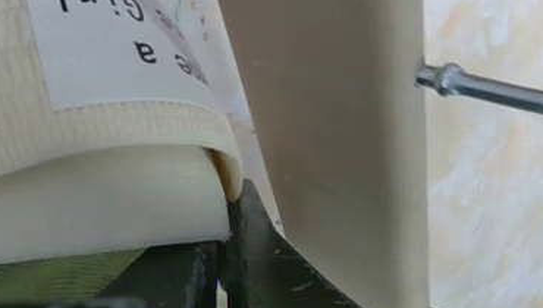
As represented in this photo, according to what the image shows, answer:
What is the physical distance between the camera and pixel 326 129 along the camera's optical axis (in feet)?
0.409

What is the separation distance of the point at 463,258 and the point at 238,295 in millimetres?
279

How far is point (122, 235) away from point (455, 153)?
22.4 cm

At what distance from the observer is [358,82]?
111 millimetres

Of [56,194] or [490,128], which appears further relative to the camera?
[490,128]

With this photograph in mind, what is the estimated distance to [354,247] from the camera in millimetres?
137

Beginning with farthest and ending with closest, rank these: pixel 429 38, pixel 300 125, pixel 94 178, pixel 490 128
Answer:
pixel 490 128, pixel 429 38, pixel 300 125, pixel 94 178

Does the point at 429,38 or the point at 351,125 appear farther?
the point at 429,38

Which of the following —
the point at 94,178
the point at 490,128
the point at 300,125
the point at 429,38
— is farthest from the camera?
the point at 490,128

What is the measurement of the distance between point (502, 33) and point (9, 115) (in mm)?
243

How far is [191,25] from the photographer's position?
190 millimetres

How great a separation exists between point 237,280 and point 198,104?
0.122ft

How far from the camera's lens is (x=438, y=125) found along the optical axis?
0.934 ft

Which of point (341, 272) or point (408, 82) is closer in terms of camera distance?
point (408, 82)

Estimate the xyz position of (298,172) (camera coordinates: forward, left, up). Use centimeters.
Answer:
(13.9, -0.6, -0.4)

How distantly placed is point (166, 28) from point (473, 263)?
0.274 metres

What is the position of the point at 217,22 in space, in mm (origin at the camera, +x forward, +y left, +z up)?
(195, 17, 41)

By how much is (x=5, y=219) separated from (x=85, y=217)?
1.4cm

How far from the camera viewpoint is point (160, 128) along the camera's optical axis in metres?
0.106

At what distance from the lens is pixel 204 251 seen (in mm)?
101

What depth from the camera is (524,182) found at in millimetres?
351

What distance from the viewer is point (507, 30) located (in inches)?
11.41

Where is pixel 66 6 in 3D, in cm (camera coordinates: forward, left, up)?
(10.6, 3.5, 2.5)
